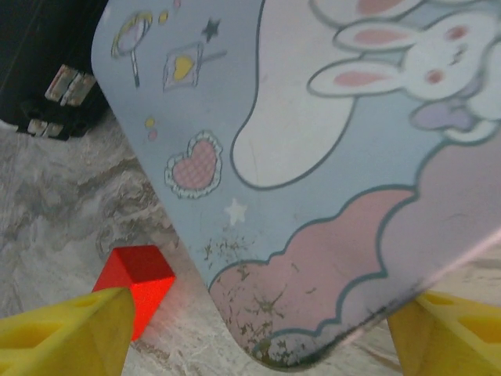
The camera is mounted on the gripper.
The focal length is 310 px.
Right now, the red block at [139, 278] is 10.0 centimeters from the gripper tips.
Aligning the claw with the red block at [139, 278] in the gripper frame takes 6.5 centimeters to the left and 4.6 centimeters down.
